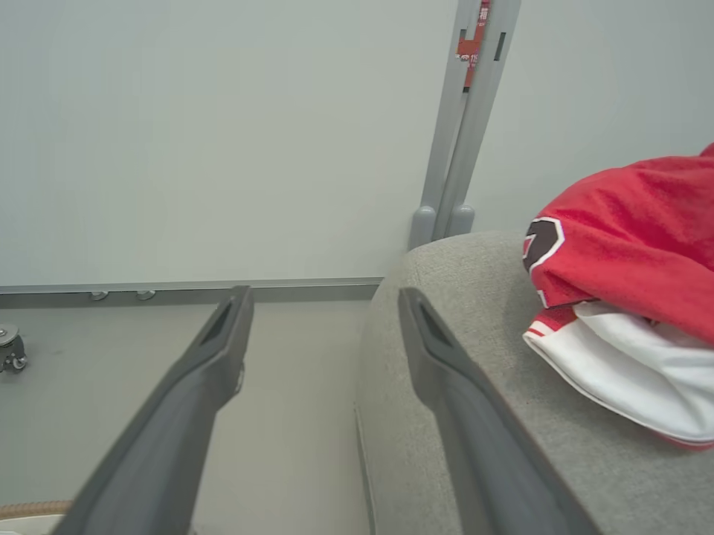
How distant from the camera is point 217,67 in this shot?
1.534 feet

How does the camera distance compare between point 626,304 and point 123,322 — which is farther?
point 123,322

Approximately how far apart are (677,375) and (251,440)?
506 millimetres

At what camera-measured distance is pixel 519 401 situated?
9.34 inches

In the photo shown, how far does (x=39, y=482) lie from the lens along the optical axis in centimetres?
44.3

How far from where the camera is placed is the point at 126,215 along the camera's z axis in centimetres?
57.4

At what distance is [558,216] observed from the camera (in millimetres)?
236

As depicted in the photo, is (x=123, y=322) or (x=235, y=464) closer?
(x=235, y=464)

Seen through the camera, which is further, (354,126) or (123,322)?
(123,322)

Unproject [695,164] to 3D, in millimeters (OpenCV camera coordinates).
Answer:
(195, -60, 226)

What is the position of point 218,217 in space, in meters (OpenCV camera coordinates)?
(-0.237, -0.086, 0.603)

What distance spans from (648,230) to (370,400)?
10.49 inches

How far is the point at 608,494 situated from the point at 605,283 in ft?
0.348

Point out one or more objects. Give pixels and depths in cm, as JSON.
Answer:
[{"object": "red sticker", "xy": [470, 47], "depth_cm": 51.3}]

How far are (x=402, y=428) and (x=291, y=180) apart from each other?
0.421 meters

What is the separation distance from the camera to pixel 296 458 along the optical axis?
0.517 meters

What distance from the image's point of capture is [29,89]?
43.6cm

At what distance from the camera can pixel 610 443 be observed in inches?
8.24
